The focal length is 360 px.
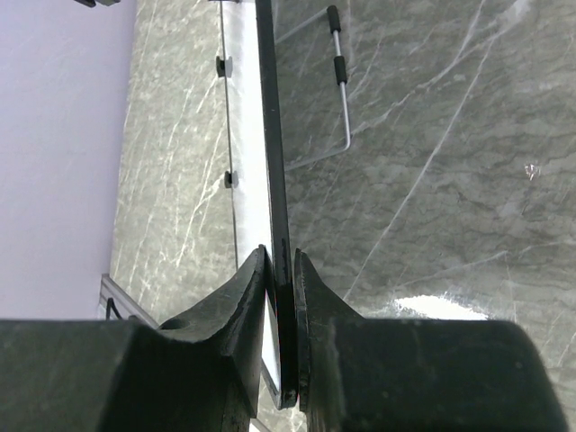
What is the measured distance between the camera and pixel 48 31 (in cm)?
66.4

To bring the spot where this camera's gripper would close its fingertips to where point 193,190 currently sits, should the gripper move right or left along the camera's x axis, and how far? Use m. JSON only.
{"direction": "left", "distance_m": 0.150}

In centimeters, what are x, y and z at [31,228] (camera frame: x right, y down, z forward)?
(-52.9, 2.8, 70.2)

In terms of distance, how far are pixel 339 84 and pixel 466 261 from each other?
203 millimetres

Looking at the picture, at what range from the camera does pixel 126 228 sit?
28.93 inches

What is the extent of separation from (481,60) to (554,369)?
8.54 inches

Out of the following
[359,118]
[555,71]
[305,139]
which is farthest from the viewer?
[305,139]

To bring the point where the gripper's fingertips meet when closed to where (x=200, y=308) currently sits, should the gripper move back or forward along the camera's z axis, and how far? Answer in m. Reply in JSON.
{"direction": "back", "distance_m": 0.063}

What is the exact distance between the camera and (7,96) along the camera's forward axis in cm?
64.0

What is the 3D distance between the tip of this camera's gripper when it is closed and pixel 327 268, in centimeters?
21.1

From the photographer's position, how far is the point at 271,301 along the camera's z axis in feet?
0.398

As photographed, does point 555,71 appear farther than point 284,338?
Yes

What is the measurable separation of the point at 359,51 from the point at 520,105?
156 millimetres

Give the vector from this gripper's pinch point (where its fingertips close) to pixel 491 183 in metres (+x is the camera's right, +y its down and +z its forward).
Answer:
(0.146, -0.041, 0.102)

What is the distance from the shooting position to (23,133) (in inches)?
26.21

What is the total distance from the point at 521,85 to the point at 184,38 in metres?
0.523

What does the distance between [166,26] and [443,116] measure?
556mm

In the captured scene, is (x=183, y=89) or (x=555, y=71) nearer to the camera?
(x=555, y=71)

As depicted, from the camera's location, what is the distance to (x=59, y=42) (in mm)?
679

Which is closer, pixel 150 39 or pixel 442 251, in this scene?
pixel 442 251

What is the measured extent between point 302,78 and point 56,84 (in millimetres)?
574

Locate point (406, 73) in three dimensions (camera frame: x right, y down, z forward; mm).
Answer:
(95, -121, 301)

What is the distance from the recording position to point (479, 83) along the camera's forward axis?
25.9cm

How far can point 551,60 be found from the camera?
22.9 cm

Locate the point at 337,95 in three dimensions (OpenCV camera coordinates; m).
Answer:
(0.042, -0.118, 0.352)

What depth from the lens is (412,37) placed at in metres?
0.298

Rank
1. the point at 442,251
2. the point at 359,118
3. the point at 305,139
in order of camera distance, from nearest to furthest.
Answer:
1. the point at 442,251
2. the point at 359,118
3. the point at 305,139
